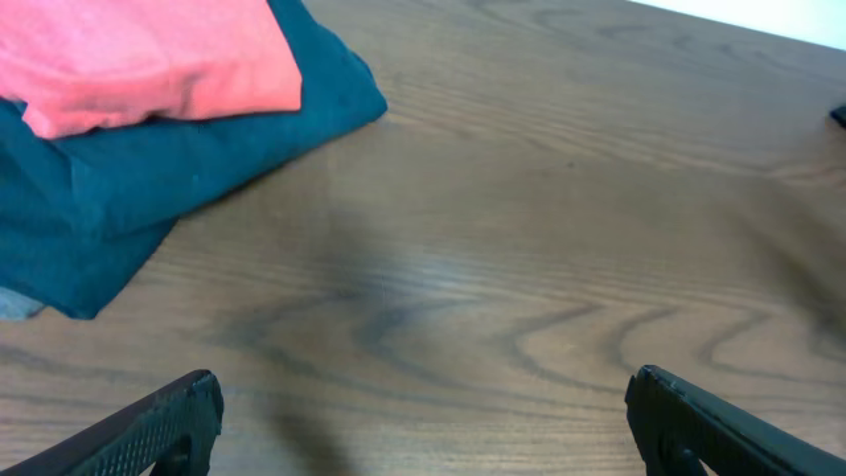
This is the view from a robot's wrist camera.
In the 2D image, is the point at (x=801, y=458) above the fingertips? No.
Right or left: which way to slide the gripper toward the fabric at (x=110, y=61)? Left!
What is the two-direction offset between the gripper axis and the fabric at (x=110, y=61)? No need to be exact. Shift 0.18m left and 0.06m up.
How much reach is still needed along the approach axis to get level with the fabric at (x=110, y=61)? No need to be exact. Estimated 0.19m.
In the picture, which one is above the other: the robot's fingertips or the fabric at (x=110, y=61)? The fabric at (x=110, y=61) appears above the robot's fingertips in the picture.
